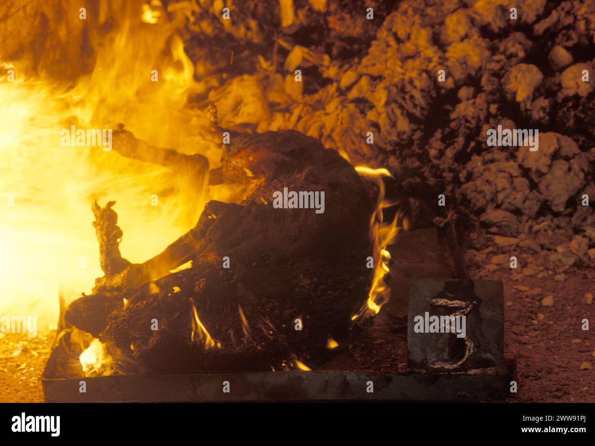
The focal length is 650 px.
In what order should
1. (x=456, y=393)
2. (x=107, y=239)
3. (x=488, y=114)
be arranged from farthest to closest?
(x=488, y=114) → (x=107, y=239) → (x=456, y=393)

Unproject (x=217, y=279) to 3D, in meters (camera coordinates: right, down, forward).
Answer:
(-0.49, 0.35, 3.96)

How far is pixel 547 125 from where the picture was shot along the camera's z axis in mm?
5324

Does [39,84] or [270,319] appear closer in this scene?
[270,319]

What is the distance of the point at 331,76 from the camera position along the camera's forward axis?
241 inches

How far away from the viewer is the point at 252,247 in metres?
4.13

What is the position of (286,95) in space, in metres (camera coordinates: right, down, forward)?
(-0.11, -1.24, 6.32)

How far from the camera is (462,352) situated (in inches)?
149

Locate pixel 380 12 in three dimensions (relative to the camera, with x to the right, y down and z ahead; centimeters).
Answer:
(76, -193, 594)

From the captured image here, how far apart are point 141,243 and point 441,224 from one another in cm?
256

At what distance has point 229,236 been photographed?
13.9 ft

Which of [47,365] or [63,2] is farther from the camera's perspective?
[63,2]

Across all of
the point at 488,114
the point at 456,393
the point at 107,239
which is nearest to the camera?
the point at 456,393

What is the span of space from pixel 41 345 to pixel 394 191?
3011mm

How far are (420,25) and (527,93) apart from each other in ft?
3.65

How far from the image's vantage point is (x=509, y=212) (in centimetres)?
526

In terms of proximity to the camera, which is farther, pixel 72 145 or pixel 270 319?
pixel 72 145

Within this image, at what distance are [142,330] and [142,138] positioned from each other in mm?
2786

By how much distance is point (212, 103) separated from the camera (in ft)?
20.7

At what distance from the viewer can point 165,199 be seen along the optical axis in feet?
18.8

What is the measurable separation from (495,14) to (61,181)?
3.98 m

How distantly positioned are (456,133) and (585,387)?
2.40 metres
